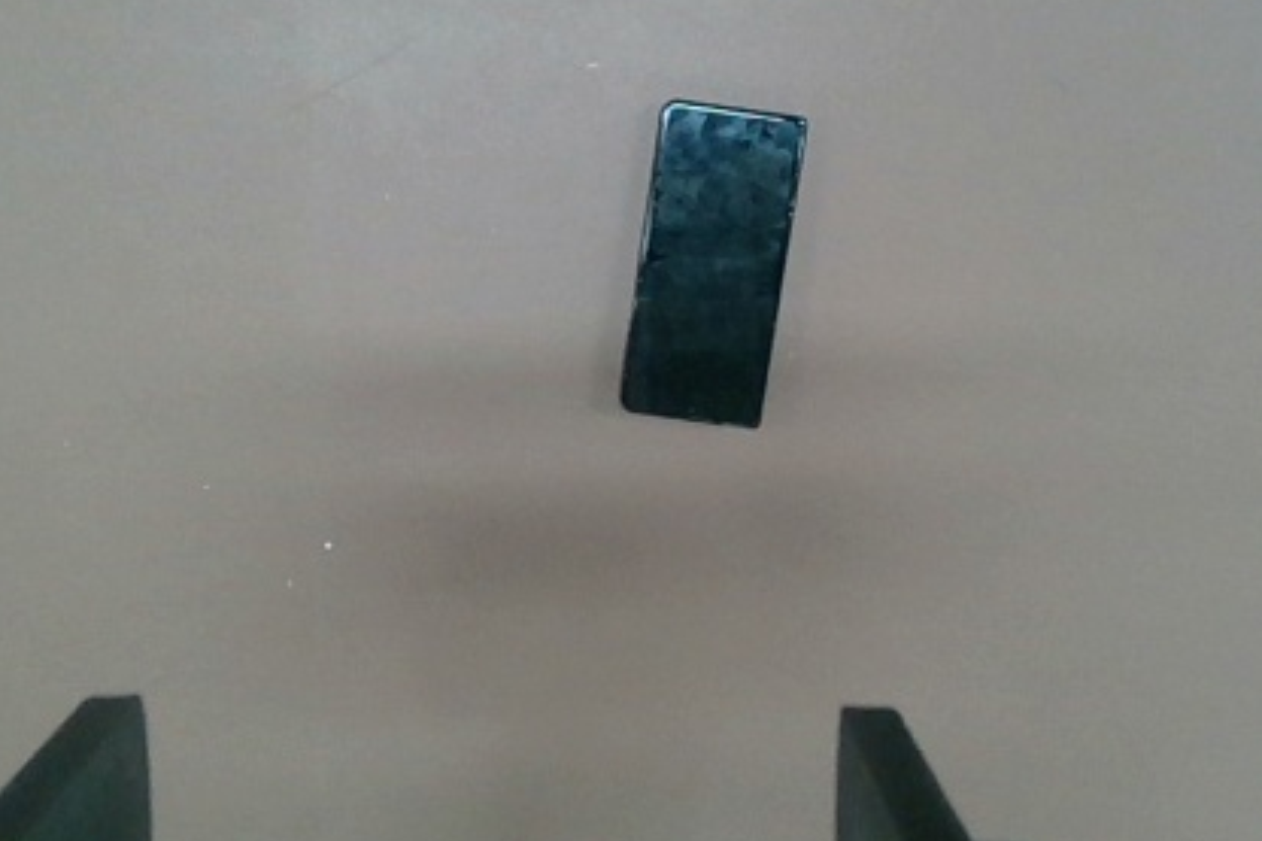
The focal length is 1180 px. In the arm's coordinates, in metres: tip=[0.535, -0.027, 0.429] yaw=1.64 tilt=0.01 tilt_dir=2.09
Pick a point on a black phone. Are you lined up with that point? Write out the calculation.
Black phone: pixel (726, 180)
Going straight down, the gripper lands at: (546, 326)
Gap right in the picture ≈ 0.089 m
Gap up in the picture ≈ 0.073 m
Picture right, in the arm's axes = (cos(yaw), sin(yaw)) = (cos(1.64), sin(1.64)) = (-0.069, 0.998)
Picture up, in the arm's axes = (-sin(yaw), cos(yaw)) = (-0.998, -0.069)
Move = gap right × picture right + gap up × picture up = 0.089 × (-0.069, 0.998) + 0.073 × (-0.998, -0.069) = (-0.079, 0.084) m
Goal = tip + move = (0.535, -0.027) + (-0.079, 0.084) = (0.456, 0.057) m
Distance to move = √((-0.079)² + 0.084²) = 0.115 m
Lined up (within 0.02 m)? 0.115 ≥ 0.02, so no
